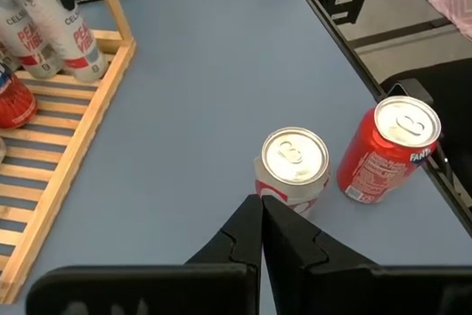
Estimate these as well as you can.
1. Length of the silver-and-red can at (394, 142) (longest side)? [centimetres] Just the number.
12.6
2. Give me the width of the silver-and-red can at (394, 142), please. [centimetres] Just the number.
6.4
